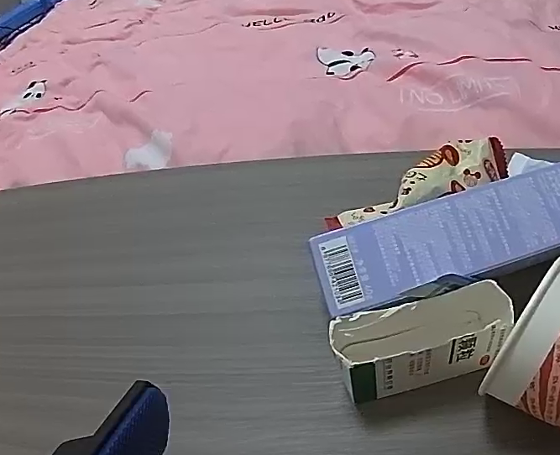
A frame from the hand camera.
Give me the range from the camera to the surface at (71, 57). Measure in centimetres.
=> It's roughly 91.8 cm from the lens.
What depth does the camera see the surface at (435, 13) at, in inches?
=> The depth is 31.8 in.
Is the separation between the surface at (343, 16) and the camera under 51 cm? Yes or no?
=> no
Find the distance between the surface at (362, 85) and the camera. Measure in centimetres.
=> That's 62.1 cm.
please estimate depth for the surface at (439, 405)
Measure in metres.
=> About 0.226 m from the camera.
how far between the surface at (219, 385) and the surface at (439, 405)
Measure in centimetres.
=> Best guess: 11.2 cm.
